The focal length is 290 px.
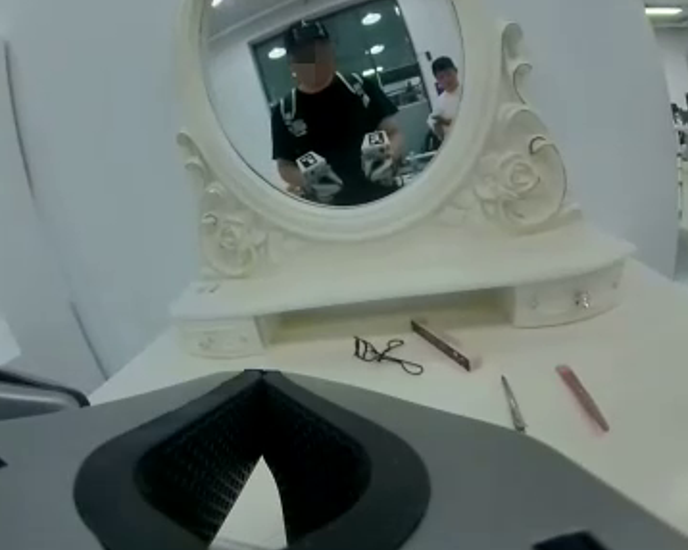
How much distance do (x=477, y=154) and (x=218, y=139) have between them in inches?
17.49

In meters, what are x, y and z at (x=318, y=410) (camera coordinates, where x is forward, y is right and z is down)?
(0.080, -0.006, 0.038)

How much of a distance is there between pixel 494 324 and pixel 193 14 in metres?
0.74

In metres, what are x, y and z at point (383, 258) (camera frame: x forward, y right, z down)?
(0.511, 0.068, -0.027)

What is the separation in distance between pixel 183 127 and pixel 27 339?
2.849ft

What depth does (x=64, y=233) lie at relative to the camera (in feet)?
2.12

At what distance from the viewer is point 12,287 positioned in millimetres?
535

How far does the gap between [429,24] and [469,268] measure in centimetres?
39.3

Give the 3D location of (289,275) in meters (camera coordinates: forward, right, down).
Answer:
(0.545, -0.102, 0.003)

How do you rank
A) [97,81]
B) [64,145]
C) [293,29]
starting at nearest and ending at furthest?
[293,29], [97,81], [64,145]

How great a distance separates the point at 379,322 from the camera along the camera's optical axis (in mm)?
511

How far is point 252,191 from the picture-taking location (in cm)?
48.1

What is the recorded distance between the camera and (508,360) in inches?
14.32

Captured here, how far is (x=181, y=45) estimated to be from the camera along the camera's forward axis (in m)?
0.38

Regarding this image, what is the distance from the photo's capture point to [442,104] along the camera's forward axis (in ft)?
1.41

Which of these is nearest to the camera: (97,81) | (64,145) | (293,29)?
(293,29)

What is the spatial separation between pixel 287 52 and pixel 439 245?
42.6 centimetres

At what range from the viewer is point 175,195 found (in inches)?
21.84

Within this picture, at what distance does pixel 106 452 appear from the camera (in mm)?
45

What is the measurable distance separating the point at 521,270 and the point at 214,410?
0.41m

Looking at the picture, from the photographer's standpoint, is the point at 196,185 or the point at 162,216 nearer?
the point at 196,185

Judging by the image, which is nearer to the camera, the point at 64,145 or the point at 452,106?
the point at 452,106

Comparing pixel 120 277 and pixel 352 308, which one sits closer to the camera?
pixel 352 308
